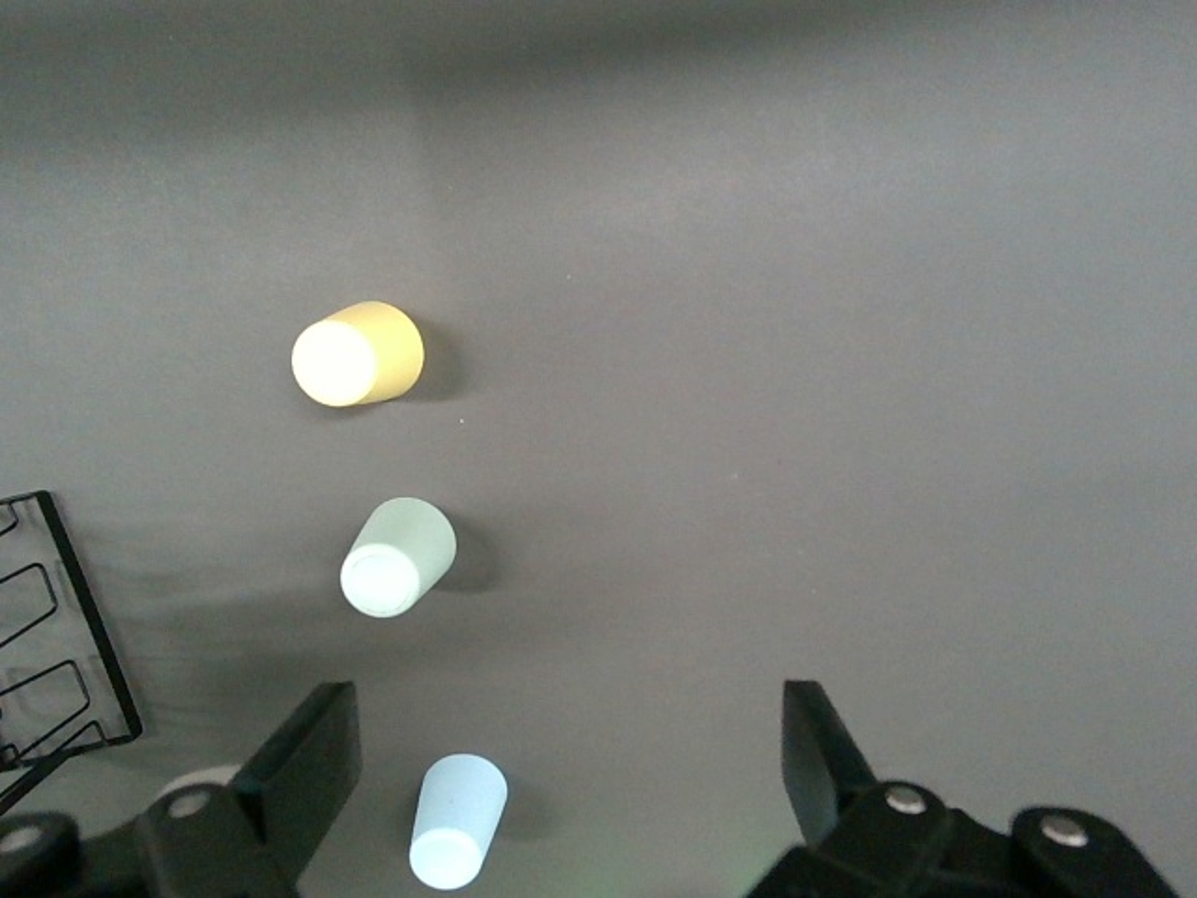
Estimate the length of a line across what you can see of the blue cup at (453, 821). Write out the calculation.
True size ≈ 6.9 cm
Edge pixels: (415, 808), (495, 835)
Size in the image = √((495 - 415)² + (835 - 808)²) = 84 px
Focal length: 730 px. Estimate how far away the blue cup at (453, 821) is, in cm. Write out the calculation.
Depth = focal length · true size / size in the image = 730 · 6.9 / 84 = 60.0 cm
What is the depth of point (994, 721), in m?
0.64
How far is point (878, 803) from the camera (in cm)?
10.6
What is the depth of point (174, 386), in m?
0.56
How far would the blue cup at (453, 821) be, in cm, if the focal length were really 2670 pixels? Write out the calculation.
Depth = focal length · true size / size in the image = 2670 · 6.9 / 84 = 219.3 cm
